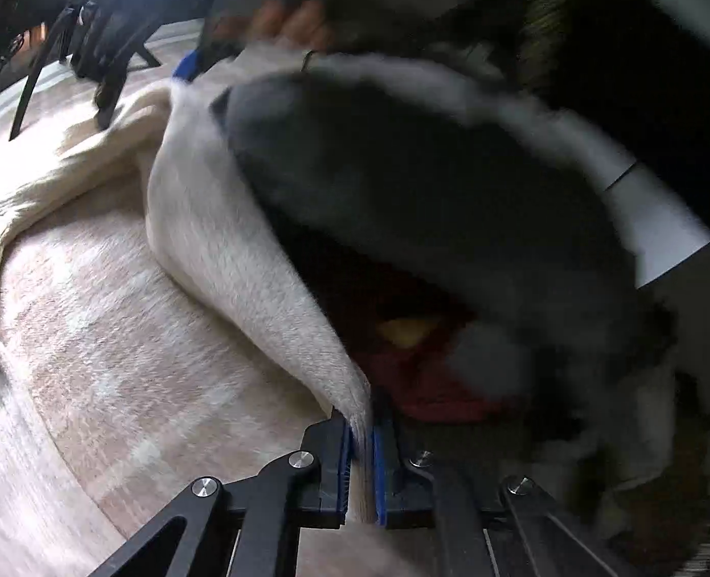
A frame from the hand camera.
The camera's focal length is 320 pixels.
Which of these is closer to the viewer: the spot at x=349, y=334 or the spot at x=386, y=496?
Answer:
The spot at x=386, y=496, I think.
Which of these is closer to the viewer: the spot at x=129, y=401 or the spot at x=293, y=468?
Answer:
The spot at x=293, y=468, I think.
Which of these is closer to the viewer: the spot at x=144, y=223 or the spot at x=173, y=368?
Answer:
The spot at x=173, y=368, I think.
